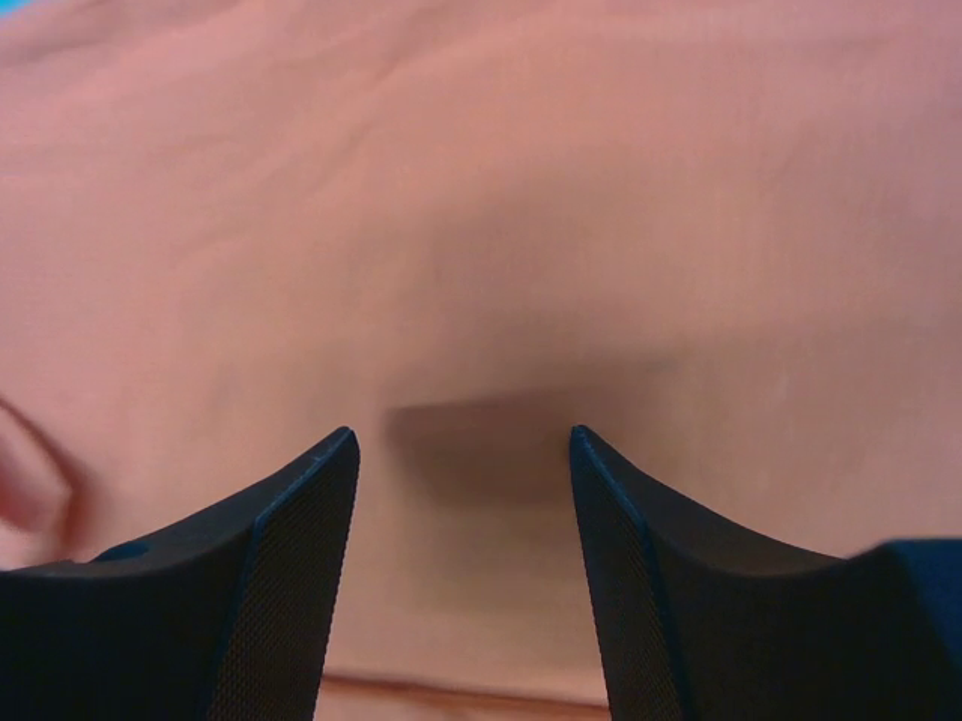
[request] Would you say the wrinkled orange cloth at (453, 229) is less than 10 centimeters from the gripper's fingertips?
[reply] Yes.
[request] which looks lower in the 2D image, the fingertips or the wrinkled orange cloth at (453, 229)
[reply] The fingertips.
